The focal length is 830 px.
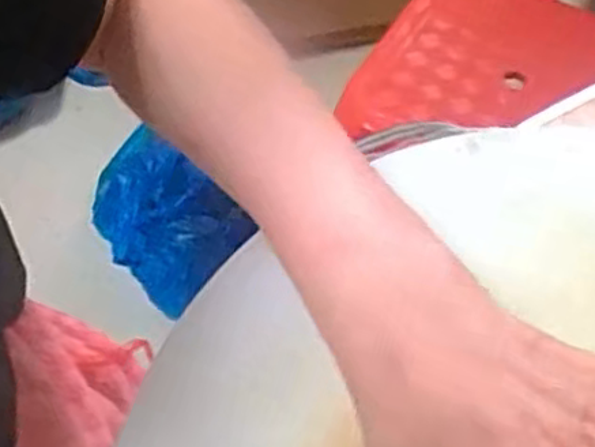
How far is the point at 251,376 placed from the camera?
0.343 meters

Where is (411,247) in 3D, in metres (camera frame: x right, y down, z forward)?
(0.041, 0.008, 0.299)

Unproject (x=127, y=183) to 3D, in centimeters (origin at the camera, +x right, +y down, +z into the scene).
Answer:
(-21.4, -5.3, 104.6)

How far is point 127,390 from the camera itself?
0.519 meters

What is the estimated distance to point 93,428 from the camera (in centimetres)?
44.0

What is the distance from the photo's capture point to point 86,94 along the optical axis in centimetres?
131.4

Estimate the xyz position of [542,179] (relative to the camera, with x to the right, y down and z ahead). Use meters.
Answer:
(0.119, -0.023, 0.405)

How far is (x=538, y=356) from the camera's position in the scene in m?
0.282

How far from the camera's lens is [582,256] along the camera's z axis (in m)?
0.383

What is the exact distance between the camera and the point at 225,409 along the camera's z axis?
33.4 centimetres

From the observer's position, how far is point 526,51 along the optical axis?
0.827 m

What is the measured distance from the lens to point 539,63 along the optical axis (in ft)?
2.706
